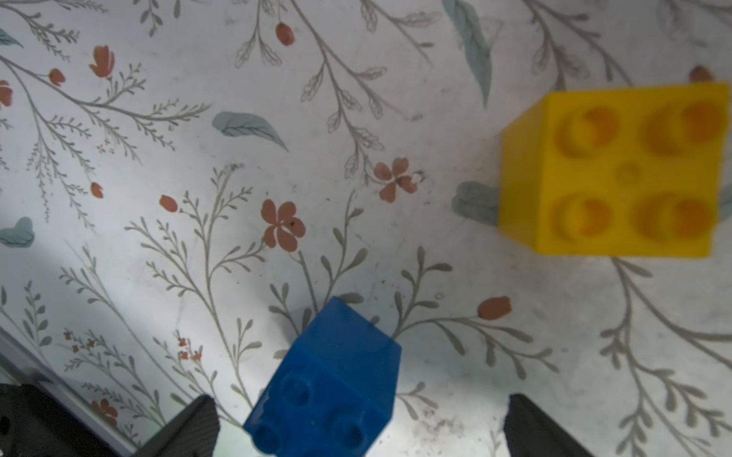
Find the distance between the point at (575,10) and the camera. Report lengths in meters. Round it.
0.10 metres
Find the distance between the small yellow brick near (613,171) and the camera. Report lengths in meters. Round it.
0.07 metres
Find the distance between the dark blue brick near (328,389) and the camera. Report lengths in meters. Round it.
0.08 metres
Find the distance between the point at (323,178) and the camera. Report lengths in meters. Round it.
0.11 metres
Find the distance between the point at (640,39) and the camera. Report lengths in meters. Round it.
0.09 metres
